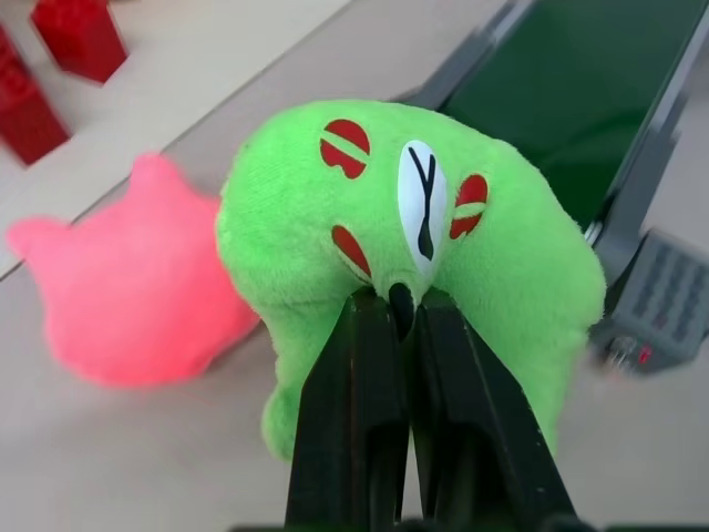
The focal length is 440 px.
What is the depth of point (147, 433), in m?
0.182
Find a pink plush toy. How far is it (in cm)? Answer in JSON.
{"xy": [123, 283], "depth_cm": 16.4}
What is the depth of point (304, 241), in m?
0.091
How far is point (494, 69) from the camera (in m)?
0.207
